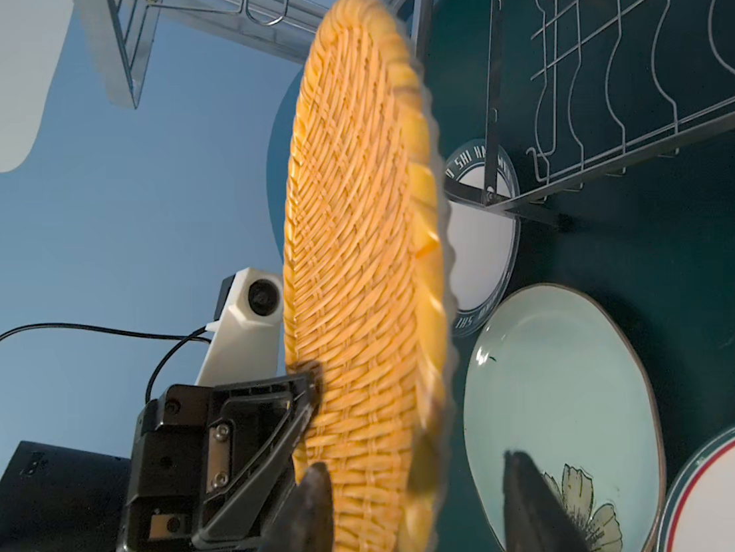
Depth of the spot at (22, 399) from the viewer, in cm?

64 cm.

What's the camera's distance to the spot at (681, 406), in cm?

26 cm.

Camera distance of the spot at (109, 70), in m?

0.22 m.

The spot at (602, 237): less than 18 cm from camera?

No.

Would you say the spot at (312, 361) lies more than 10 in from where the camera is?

No.

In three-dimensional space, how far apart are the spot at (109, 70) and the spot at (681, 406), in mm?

352 mm.

